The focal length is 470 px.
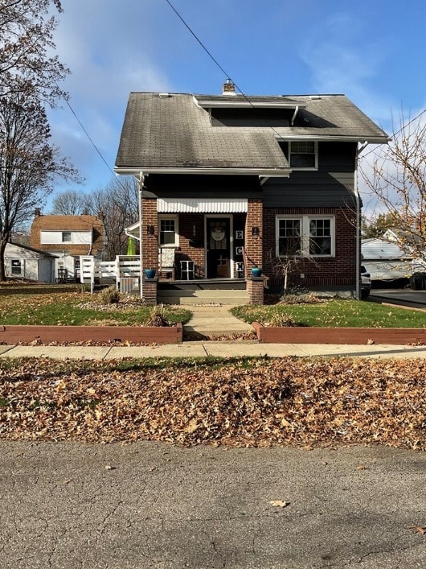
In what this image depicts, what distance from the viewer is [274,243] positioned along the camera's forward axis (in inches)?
621

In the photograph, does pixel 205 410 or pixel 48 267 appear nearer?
pixel 205 410

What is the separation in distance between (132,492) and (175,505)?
15.1 inches

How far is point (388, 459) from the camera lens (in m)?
4.20

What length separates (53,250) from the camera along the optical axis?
52.5m

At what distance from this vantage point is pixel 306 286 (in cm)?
1571

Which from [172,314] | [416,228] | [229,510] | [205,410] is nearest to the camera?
[229,510]

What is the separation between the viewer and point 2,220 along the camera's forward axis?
3265 cm

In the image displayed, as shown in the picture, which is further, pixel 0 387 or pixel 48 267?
pixel 48 267

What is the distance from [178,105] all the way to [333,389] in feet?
50.0

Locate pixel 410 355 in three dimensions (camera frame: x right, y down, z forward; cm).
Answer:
(352, 126, 833)

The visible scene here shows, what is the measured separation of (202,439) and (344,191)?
13.1m

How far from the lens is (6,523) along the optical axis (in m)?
3.04

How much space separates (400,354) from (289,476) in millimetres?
5318

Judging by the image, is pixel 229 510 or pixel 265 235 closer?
pixel 229 510

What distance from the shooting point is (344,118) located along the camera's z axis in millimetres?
17390

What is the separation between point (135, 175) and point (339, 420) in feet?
35.7

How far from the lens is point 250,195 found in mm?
14266

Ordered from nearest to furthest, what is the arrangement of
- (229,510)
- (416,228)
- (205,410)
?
(229,510)
(205,410)
(416,228)

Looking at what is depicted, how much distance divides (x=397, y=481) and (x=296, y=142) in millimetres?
13868

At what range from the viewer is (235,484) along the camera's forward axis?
366 cm

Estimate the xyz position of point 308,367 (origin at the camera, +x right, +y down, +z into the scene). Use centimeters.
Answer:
(143, 124, 701)

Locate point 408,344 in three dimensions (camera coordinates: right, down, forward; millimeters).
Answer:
(3929, 1193, 9371)
